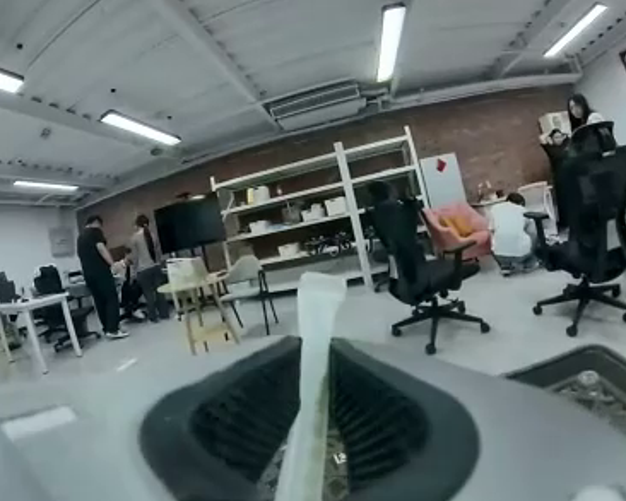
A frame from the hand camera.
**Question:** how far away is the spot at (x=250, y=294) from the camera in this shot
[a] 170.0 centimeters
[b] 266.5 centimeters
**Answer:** b

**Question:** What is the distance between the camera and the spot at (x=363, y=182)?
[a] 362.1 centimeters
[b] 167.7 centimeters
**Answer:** a

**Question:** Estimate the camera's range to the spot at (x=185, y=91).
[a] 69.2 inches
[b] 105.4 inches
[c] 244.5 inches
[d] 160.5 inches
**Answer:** b

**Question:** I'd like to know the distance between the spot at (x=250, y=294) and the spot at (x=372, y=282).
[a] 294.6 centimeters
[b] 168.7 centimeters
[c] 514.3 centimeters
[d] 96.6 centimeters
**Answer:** b

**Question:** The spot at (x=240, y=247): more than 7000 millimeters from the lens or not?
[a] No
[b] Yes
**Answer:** a

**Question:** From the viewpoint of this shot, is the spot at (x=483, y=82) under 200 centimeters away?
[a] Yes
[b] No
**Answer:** b

